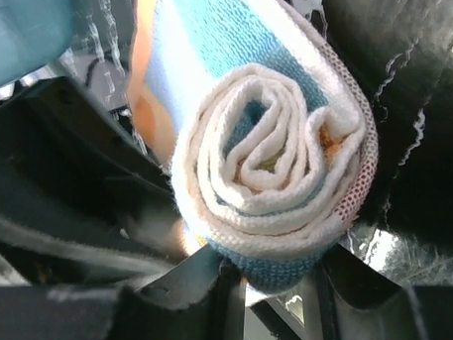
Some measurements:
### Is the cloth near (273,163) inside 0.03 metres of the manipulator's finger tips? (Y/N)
N

